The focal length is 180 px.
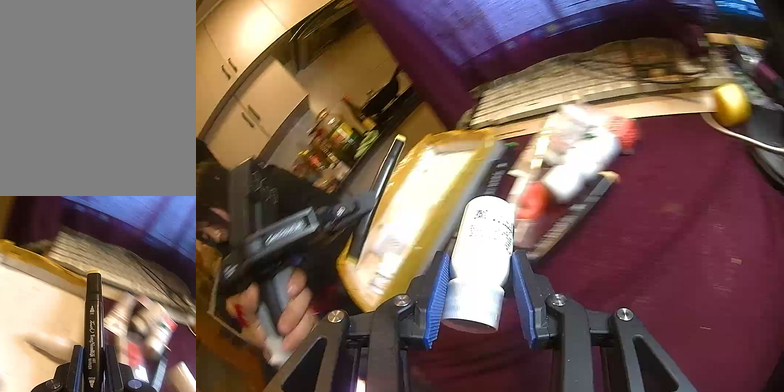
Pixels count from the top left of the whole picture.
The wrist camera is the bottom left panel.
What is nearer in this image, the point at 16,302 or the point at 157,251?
the point at 16,302

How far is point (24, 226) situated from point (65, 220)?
9.5cm

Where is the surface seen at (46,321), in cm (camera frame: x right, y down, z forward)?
(-7.5, 4.0, 24.7)

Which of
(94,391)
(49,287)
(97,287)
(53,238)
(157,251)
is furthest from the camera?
(157,251)

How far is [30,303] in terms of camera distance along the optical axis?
0.253 meters

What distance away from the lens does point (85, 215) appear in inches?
13.87

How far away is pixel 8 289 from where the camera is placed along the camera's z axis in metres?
0.251

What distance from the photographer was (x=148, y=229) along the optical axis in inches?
14.45

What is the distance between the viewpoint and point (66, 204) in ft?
1.133

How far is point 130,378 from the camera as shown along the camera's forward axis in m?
0.080

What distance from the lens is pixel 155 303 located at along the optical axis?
368 millimetres

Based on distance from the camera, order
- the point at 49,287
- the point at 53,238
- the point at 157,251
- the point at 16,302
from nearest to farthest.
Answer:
1. the point at 16,302
2. the point at 49,287
3. the point at 53,238
4. the point at 157,251

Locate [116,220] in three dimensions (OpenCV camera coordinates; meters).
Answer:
(0.041, -0.163, 0.362)

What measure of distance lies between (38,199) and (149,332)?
1.005ft

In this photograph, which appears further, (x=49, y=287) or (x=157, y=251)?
(x=157, y=251)

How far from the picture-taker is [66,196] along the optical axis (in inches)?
13.50

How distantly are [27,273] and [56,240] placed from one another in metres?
0.106

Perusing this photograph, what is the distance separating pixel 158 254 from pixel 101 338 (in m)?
0.347

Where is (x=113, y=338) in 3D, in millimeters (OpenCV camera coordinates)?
(24, 70, 269)

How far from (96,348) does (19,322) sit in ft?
0.506

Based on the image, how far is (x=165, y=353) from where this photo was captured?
0.979 ft

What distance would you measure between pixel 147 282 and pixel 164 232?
0.125 m
